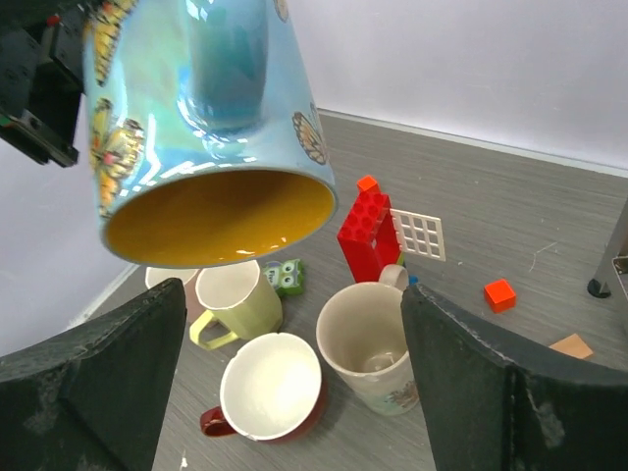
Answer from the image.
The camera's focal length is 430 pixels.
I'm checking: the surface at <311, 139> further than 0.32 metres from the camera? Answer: no
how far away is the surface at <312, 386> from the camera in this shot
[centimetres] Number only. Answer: 46.5
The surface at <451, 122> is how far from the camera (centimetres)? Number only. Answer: 70.8
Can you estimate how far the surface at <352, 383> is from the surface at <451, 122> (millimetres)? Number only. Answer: 499
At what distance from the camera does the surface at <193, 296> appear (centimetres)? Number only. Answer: 52.9
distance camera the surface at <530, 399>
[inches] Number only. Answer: 2.7
